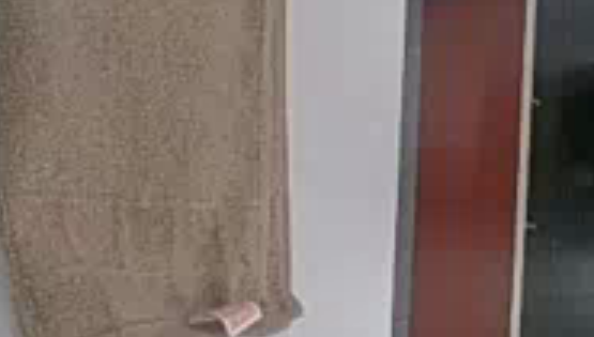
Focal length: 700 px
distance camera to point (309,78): 40.6 cm.
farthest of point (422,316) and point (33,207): Point (422,316).
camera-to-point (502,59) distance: 275.6 cm.
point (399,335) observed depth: 214.0 cm.
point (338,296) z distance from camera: 42.9 cm.
